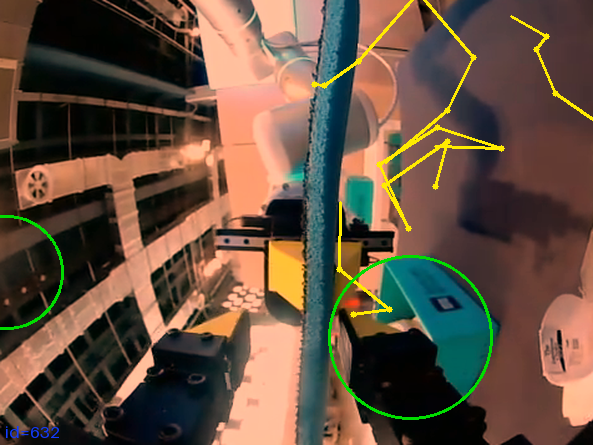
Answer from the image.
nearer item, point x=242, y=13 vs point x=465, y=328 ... point x=465, y=328
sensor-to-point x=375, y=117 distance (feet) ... 1
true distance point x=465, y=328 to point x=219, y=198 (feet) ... 25
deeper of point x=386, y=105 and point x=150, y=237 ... point x=150, y=237
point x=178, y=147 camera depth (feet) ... 22
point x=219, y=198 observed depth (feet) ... 25
